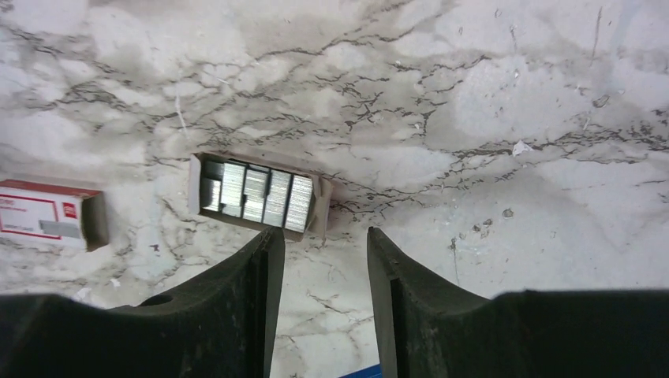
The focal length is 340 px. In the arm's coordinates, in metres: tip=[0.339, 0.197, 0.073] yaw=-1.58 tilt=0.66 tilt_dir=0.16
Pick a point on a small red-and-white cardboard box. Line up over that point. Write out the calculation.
Small red-and-white cardboard box: at (52, 214)
Where the gripper would land: (340, 200)
Error right in the image: about -0.182 m
Error up in the image: about -0.009 m
Image right, in the arm's axes = (cos(yaw), sin(yaw)) = (cos(-1.58), sin(-1.58)) = (-0.009, -1.000)
Image up, in the arm's axes = (-sin(yaw), cos(yaw)) = (1.000, -0.009)
Move = error right * image right + error up * image up = -0.182 * (-0.009, -1.000) + (-0.009) * (1.000, -0.009) = (-0.007, 0.182) m
Target = tip + move = (0.339, 0.197) + (-0.007, 0.182) = (0.332, 0.379) m
Distance to move = sqrt((-0.007)^2 + 0.182^2) = 0.182 m
Lined up before the move (within 0.02 m)? 0.182 >= 0.02, so no
